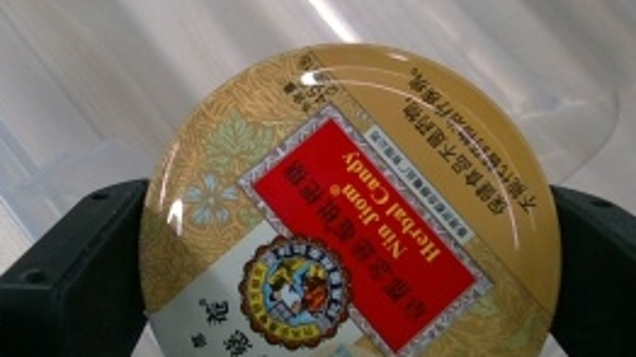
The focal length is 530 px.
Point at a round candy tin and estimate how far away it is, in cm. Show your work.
Pixel: (350, 244)
Edge pixels: (141, 258), (556, 246)
Apparent size = sqrt((556 - 141)**2 + (258 - 246)**2) = 415 px
Actual size ~ 6.5 cm
Distance = focal length * actual size / apparent size = 530 * 6.5 / 415 = 8.3 cm
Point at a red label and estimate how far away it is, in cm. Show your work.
Pixel: (326, 190)
Edge pixels: (291, 153), (436, 317)
Apparent size = sqrt((436 - 291)**2 + (317 - 153)**2) = 219 px
Actual size ~ 3.3 cm
Distance = focal length * actual size / apparent size = 530 * 3.3 / 219 = 8.0 cm
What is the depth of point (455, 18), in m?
0.22
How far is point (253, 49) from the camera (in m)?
0.21
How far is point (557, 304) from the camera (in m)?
0.09
